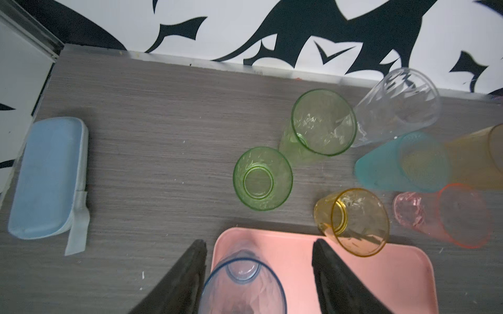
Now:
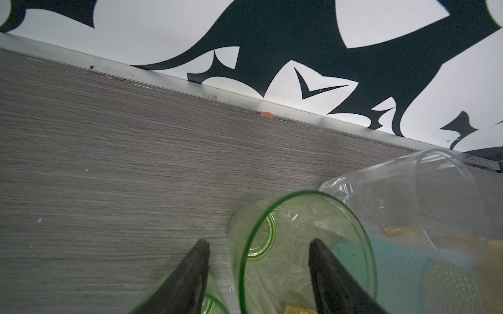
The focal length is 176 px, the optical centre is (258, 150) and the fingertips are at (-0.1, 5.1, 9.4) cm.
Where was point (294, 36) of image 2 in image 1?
[310, 18]
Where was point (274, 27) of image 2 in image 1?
[298, 16]
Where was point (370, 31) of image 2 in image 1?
[361, 4]
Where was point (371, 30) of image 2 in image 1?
[361, 4]
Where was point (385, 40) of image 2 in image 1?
[374, 9]
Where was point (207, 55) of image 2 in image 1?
[256, 44]
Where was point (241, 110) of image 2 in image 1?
[279, 78]
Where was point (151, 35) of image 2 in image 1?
[224, 38]
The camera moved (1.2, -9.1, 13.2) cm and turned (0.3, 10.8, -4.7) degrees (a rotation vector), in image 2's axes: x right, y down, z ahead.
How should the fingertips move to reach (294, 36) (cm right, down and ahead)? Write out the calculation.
Match in image 1: (310, 18)
Lens distortion: small
Corrected for the turn = (310, 18) rotated by (-0.3, -10.8, 4.7) degrees = (285, 28)
Parallax in x = 285 - 294 = -9 px, too small to triangulate
Depth ≈ 19.4 cm
Right of the camera ≈ 4.0 cm
Down from the camera ≈ -11.7 cm
From the fingertips = (right, down, depth) - fingertips = (4.0, -11.7, 19.4) - (-0.1, 5.1, 9.4) = (4.1, -16.8, 10.0) cm
Between the fingers? no
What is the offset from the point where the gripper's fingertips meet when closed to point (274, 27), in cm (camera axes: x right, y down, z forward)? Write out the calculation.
Match in image 1: (298, 16)
Lens distortion: small
Corrected for the turn = (298, 16) rotated by (-0.3, -10.8, 4.7) degrees = (274, 24)
Parallax in y = 24 - 27 = -3 px, too small to triangulate
Depth ≈ 18.6 cm
Right of the camera ≈ 1.7 cm
Down from the camera ≈ -12.2 cm
From the fingertips = (right, down, depth) - fingertips = (1.7, -12.2, 18.6) - (-0.1, 5.1, 9.4) = (1.8, -17.3, 9.2) cm
Between the fingers? no
